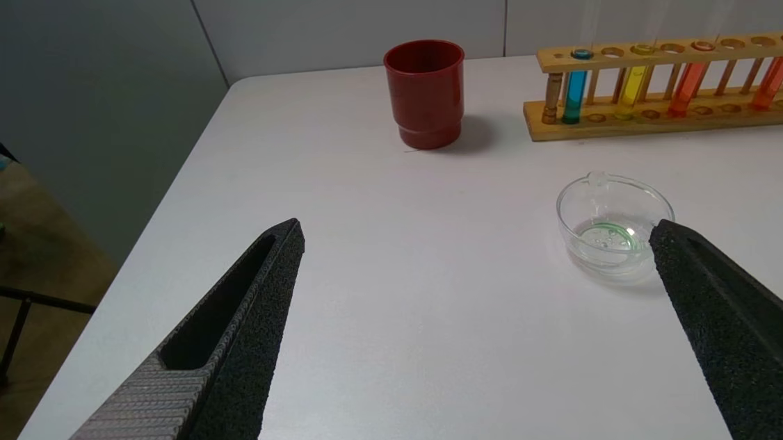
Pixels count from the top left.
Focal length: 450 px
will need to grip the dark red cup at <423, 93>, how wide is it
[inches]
I'd estimate 3 inches.
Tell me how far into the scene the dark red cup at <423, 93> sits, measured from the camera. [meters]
It's about 0.44 meters away.
